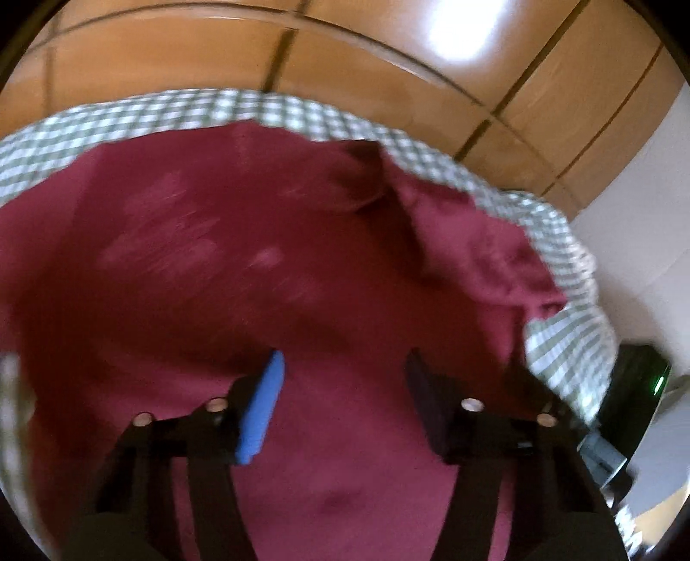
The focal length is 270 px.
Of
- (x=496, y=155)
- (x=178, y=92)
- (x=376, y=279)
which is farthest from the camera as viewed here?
(x=496, y=155)

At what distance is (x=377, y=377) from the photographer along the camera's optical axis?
0.151m

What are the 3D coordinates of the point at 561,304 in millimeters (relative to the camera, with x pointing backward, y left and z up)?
(-266, -283, -20)

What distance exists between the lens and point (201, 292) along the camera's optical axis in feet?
0.436

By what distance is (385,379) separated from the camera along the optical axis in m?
0.153

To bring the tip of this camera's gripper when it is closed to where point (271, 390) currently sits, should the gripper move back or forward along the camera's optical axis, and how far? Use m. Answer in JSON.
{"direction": "back", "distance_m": 0.035}

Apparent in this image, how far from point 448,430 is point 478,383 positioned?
13.6 centimetres

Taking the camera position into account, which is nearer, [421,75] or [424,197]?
[424,197]

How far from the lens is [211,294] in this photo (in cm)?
13.5

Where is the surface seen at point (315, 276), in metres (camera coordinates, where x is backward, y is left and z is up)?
(-0.168, 0.019, 0.007)

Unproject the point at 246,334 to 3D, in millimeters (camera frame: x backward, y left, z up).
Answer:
(-133, 52, -24)

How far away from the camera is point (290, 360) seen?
0.136 metres

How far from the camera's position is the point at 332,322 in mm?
158

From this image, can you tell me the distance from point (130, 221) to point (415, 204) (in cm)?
22.0

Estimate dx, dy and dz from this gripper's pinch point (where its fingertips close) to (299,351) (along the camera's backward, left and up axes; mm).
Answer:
(-10, 24, 1)

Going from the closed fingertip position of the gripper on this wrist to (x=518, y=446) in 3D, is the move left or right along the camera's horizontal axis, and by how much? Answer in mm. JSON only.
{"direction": "right", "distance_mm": 51}

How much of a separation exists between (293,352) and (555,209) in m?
0.759

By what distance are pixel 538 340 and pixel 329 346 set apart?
27.7 centimetres

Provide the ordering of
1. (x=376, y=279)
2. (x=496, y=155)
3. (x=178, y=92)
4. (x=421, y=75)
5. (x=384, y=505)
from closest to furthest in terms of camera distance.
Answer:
1. (x=384, y=505)
2. (x=376, y=279)
3. (x=178, y=92)
4. (x=421, y=75)
5. (x=496, y=155)

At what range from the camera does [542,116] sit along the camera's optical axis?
0.378m

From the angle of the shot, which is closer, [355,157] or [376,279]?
[376,279]

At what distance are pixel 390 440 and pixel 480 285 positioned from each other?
16.5 centimetres

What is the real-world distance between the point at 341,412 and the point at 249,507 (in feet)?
0.234

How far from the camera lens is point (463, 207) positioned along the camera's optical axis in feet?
0.846

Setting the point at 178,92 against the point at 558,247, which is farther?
the point at 558,247

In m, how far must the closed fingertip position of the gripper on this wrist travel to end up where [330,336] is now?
0.025

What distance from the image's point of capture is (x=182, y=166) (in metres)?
0.162
